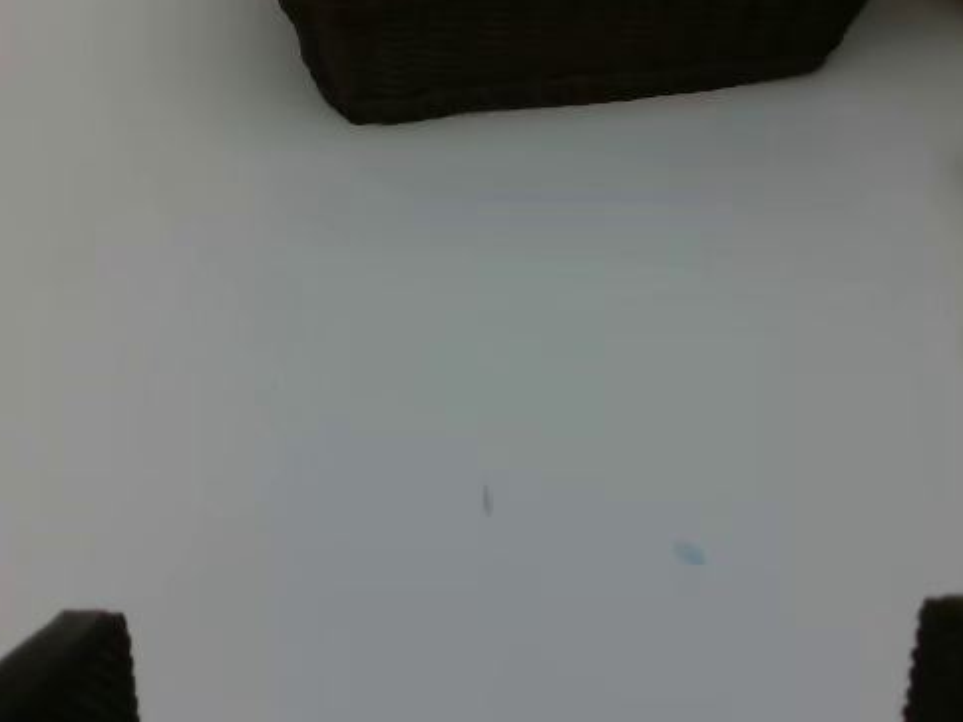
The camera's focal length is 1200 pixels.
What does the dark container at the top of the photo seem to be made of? It seems to be made of wicker or a similar woven material.
Is the dark basket at (579, 24) beyond where the jaws end up after a 40 inches advance along their pointing direction? Answer yes or no. No
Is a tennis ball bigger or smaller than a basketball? A tennis ball is smaller than a basketball.
What left/right and up/down correction puts the dark basket at (579, 24) dead ahead of the jaws, in inches? You'd go 1.5 inches to the right and 0.1 inches up.
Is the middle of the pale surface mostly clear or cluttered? Mostly clear
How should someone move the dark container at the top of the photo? Lift it gently, keeping it level.
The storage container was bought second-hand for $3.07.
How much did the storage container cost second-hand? $3.07
